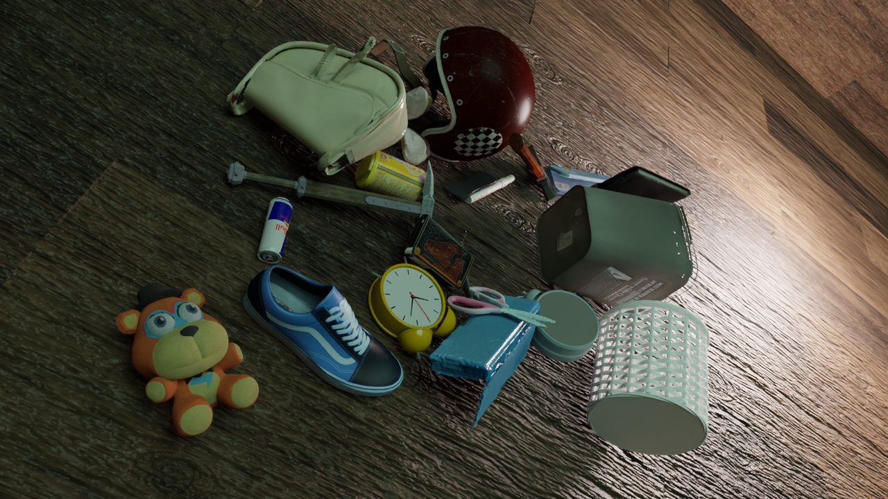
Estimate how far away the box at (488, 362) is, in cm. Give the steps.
Opposite edges: (535, 300), (473, 427)
True span ≈ 21.1 cm
Span in pixels = √((535 - 473)² + (427 - 300)²) = 141 px
Focal length ≈ 640 px
Distance = focal length × true span / span in pixels = 640 × 21.1 / 141 = 95.8 cm
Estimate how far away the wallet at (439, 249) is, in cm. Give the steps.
Opposite edges: (421, 215), (466, 292)
True span ≈ 14.1 cm
Span in pixels = √((466 - 421)² + (292 - 215)²) = 89 px
Distance = focal length × true span / span in pixels = 640 × 14.1 / 89 = 101.4 cm
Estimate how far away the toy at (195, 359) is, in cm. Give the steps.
Opposite edges: (139, 290), (212, 421)
True span ≈ 16.7 cm
Span in pixels = √((212 - 139)² + (421 - 290)²) = 150 px
Distance = focal length × true span / span in pixels = 640 × 16.7 / 150 = 71.3 cm
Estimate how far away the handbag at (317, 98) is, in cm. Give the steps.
Opposite edges: (226, 100), (407, 100)
True span ≈ 26.1 cm
Span in pixels = 407 - 226 = 181 px
Distance = focal length × true span / span in pixels = 640 × 26.1 / 181 = 92.3 cm
